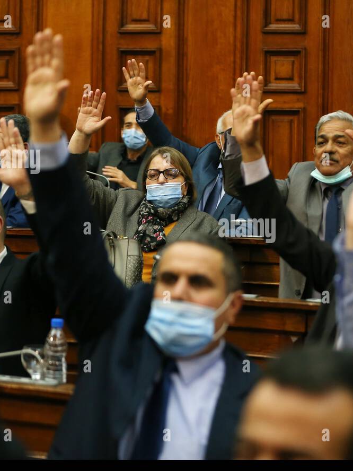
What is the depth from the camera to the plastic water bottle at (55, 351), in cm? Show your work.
Edge pixels: (55, 317), (55, 383)
Physical span parallel to the image plane ≈ 20.4 cm
Span in the image = 383 - 317 = 66 px
Focal length ≈ 880 px
Depth = focal length × physical span / span in the image = 880 × 20.4 / 66 = 272.0 cm
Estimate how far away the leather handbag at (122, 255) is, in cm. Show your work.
Edge pixels: (113, 231), (128, 287)
Physical span parallel to the image plane ≈ 25.2 cm
Span in the image = √((128 - 113)² + (287 - 231)²) = 58 px
Depth = focal length × physical span / span in the image = 880 × 25.2 / 58 = 382.3 cm
